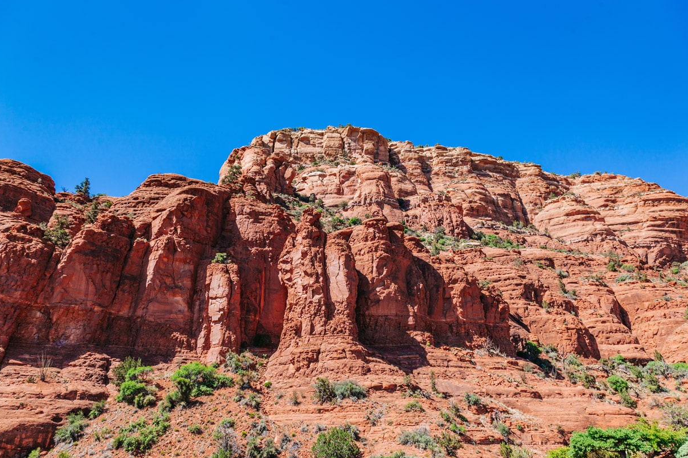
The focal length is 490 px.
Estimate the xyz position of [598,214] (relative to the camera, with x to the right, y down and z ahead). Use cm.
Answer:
(4085, -241, 7860)

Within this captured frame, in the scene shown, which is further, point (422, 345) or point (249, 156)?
point (249, 156)

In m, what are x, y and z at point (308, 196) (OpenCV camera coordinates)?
(-5.54, -5.06, 76.13)

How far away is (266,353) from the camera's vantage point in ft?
112

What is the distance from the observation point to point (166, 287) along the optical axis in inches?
1364

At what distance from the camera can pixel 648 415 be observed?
115ft

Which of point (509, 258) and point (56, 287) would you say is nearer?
point (56, 287)

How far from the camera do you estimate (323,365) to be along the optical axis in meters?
29.9

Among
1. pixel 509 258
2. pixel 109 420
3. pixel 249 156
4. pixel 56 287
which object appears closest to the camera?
pixel 109 420

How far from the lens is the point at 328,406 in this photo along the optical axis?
26.8 m

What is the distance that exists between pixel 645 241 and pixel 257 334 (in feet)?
208

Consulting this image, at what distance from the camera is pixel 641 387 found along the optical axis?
40368 millimetres

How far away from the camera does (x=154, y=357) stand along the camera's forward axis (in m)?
32.2

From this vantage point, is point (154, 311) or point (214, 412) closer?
point (214, 412)

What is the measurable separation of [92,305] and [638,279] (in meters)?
56.0

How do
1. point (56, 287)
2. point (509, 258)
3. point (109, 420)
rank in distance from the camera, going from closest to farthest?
point (109, 420) < point (56, 287) < point (509, 258)

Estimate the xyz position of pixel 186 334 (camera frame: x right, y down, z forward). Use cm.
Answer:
(-1083, 724, 3364)

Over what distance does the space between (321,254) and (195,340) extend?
34.6ft

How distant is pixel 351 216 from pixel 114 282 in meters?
38.8

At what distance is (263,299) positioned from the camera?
3688 centimetres

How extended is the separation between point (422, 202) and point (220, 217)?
40480 millimetres

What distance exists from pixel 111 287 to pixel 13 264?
5924 mm

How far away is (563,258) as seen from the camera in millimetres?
61205
